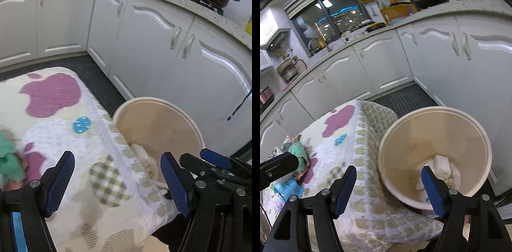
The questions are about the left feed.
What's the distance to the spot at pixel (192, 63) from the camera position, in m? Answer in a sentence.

Seen from the camera, the spot at pixel (192, 63) lies at a depth of 0.508 metres.

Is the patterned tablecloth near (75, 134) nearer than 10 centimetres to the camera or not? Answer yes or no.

no

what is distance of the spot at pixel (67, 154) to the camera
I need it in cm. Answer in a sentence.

From the lens, the spot at pixel (67, 154) is about 10.7 centimetres away.

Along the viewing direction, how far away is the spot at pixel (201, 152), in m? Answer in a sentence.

The estimated depth of the spot at pixel (201, 152) from the camera is 0.226 metres.

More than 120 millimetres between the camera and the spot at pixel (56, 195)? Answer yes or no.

no

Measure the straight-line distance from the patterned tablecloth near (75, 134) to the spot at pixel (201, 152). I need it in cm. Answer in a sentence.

The actual distance between the patterned tablecloth near (75, 134) and the spot at pixel (201, 152) is close to 20.8 centimetres.

